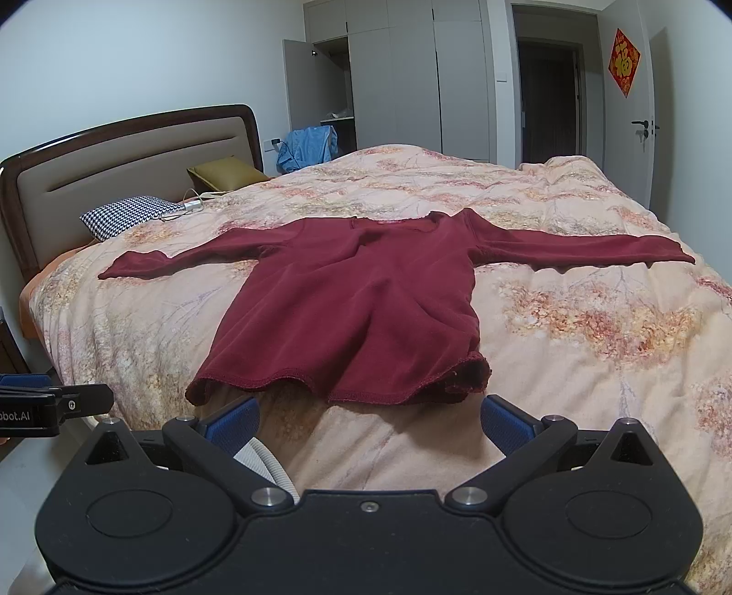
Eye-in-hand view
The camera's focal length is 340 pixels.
Query: how far away is the bed at (594, 320) from the camera in this shot
No need to be exact.
Result: 13 in
Query: How far does the point at (499, 55) lie from the point of view of this shot? No need to be exact.
Result: 83 in
Query: Estimate the distance from the camera to the red sweater at (361, 301). No need to be exact.
Result: 14 in
Query: Along the viewing direction, how far away is the point at (224, 47)? No need to be exact.
Result: 72 in
Query: Where along the depth axis is the point at (399, 290), counting from the camera? No need to be exact.
Result: 14 in
Query: Which is more close to camera, the point at (216, 311) or the point at (430, 198)?
Result: The point at (216, 311)
